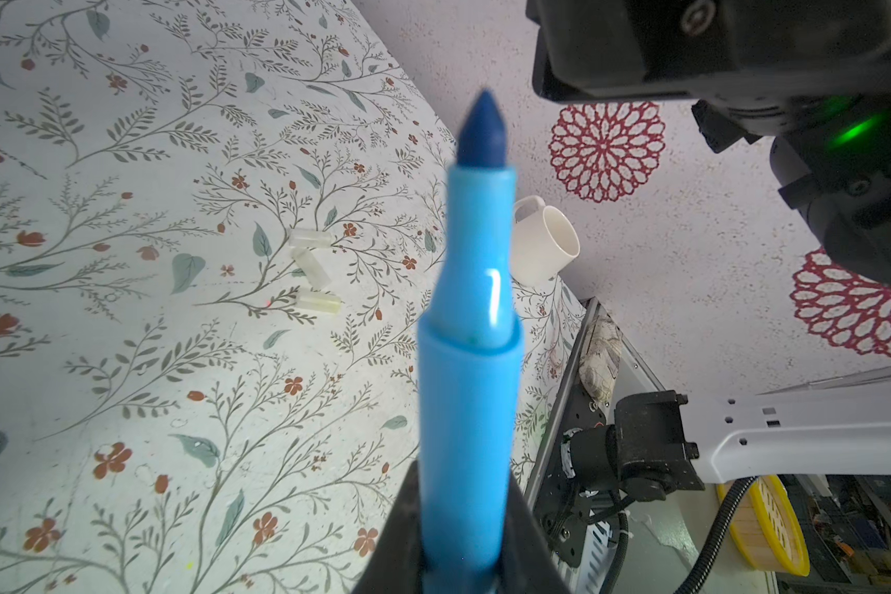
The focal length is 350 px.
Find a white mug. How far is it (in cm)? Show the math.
Pixel: (544, 238)
Edges: (543, 281), (548, 205)
Size in pixels = √((548 − 543)² + (281 − 205)²) = 76 px
True size ≈ 10.6 cm
Distance = focal length × true size ÷ size in pixels = 350 × 10.6 ÷ 76 = 48.8 cm
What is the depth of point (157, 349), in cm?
22.8
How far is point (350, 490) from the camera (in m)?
0.26
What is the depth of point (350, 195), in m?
0.38
